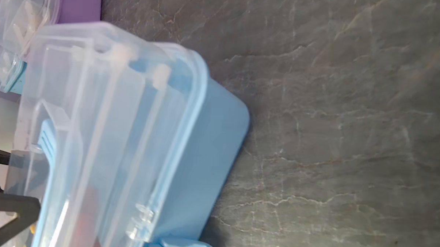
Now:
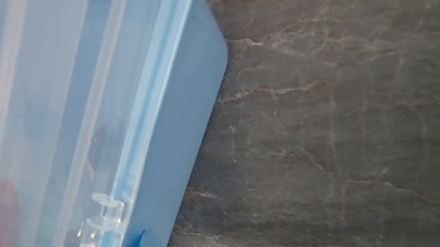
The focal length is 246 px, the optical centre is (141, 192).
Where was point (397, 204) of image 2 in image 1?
[286, 173]
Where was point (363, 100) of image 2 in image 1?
[265, 116]
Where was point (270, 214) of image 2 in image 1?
[223, 189]
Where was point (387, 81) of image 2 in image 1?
[275, 103]
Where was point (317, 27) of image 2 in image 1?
[241, 78]
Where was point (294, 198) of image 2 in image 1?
[235, 178]
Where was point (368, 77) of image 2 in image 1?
[266, 102]
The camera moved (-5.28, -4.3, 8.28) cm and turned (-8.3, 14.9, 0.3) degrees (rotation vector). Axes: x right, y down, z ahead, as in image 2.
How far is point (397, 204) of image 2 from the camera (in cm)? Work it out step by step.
In image 1: (286, 173)
Lens distortion: small
Corrected for the turn = (286, 173) rotated by (8.3, -14.9, -0.3) degrees = (212, 140)
Shift in x = 212 - 397 = -185 px
Pixels from centre = 212 - 141 = 71 px
Depth = (focal length × move right - pixels from centre × move ahead) / shift = (246 × (-5.28) - 71 × 8.28) / (-185) = (-1298.88 - 587.88) / (-185) = -1886.76 / (-185) = 10.2 cm
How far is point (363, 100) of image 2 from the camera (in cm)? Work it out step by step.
In image 1: (265, 116)
Lens distortion: small, but non-square pixels can throw off triangulation
Depth ≈ 10.5 cm
